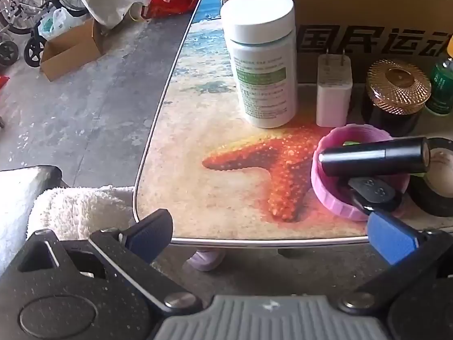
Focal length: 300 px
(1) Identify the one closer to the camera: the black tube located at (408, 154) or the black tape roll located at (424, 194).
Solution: black tube
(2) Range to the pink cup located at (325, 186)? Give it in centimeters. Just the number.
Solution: 21.2
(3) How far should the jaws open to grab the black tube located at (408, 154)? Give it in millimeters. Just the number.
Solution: 22
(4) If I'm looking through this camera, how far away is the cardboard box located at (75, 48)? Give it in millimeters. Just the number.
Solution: 1113
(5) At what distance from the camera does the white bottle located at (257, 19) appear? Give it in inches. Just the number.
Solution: 7.5
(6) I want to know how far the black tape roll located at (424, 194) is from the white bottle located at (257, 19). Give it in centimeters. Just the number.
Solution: 17.7
